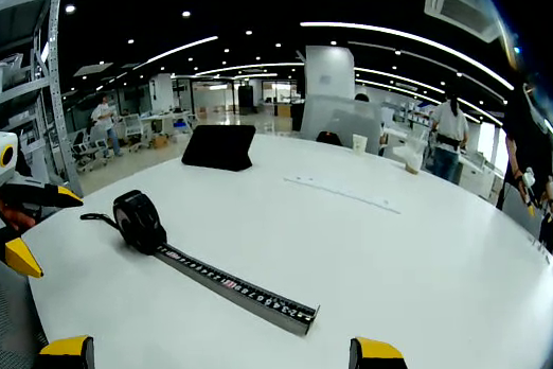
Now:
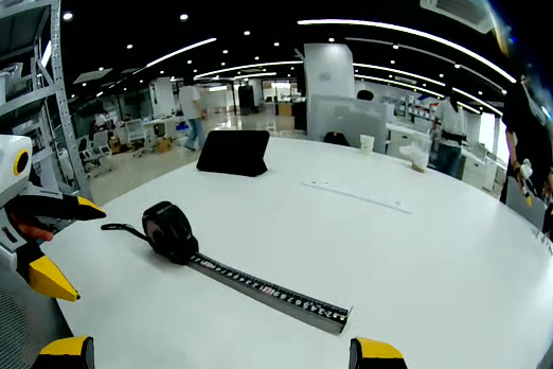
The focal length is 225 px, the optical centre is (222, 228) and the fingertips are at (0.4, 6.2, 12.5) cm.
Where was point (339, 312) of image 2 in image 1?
[305, 311]
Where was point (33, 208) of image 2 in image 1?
[18, 195]
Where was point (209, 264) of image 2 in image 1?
[174, 255]
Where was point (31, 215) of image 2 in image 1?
[18, 202]
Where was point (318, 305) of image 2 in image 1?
[282, 303]
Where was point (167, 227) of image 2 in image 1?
[134, 215]
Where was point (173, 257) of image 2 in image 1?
[139, 246]
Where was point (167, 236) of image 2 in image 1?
[134, 225]
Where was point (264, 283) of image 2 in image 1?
[226, 276]
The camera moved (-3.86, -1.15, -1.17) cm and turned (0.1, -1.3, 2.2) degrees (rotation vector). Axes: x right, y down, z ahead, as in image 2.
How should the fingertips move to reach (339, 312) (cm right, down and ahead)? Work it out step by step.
In image 1: (305, 311)
Lens distortion: too large to triangulate
Depth by eye ≈ 21.4 cm
Right of the camera ≈ 13.1 cm
Down from the camera ≈ 9.3 cm
Offset = (right, down, depth) - fingertips = (13.1, 9.3, 21.4) - (0.4, 6.2, 12.5) = (12.7, 3.1, 8.9) cm
If I closed now, would that point be between the fingertips? no
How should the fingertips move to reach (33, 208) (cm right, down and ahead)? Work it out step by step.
In image 1: (18, 195)
Lens distortion: too large to triangulate
Depth by eye ≈ 20.0 cm
Right of the camera ≈ -22.8 cm
Down from the camera ≈ -2.5 cm
Offset = (right, down, depth) - fingertips = (-22.8, -2.5, 20.0) - (0.4, 6.2, 12.5) = (-23.2, -8.7, 7.5) cm
If I closed now, would that point be between the fingertips? no
